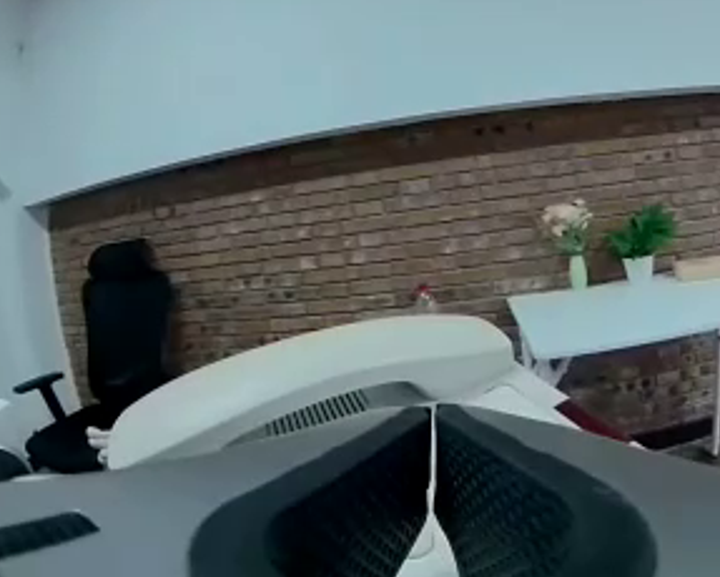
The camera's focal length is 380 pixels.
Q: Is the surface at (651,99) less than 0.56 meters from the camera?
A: Nope
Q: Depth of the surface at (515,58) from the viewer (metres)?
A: 1.056 meters
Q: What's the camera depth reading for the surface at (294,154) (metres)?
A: 1.459 meters
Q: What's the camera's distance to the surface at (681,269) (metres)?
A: 0.991 meters
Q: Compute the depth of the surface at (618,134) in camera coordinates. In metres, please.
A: 1.129 meters
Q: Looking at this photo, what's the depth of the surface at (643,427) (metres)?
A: 1.293 meters
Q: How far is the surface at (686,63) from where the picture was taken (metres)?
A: 0.888 meters
